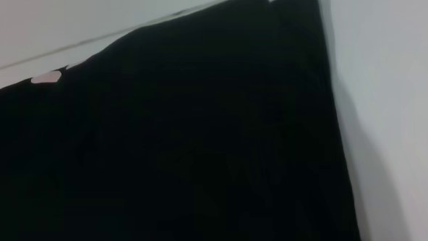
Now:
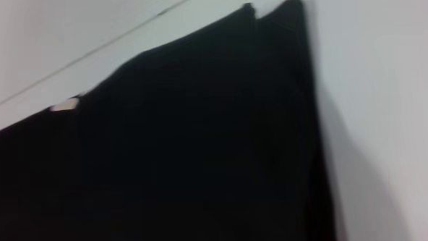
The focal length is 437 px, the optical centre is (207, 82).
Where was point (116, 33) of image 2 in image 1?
[119, 25]
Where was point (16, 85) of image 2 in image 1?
out of view
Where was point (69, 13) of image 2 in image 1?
out of view
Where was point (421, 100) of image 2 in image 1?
out of view
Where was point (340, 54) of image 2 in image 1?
[404, 129]
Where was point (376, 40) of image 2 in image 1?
out of view
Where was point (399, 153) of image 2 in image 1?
out of view
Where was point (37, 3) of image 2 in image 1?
out of view
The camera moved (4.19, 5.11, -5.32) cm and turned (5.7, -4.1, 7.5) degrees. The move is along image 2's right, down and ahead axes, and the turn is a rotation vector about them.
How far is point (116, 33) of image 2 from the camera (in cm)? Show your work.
Match in image 1: (119, 25)
Lens distortion: small
Without the rotation = (119, 25) rotated by (-5.7, 4.1, -7.5) degrees = (148, 79)
Parallax in y = 79 - 33 = 46 px
Pixels from centre = 79 - 82 = -3 px
Depth = (focal length * move down - pixels from centre * move ahead) / parallax = (437 * 5.11 - (-3) * (-5.32)) / 46 = (2233.07 - 15.96) / 46 = 2217.11 / 46 = 48.2 cm
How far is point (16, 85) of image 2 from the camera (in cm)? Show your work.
Match in image 1: out of view, so can't triangulate
Depth ~ 57.6 cm
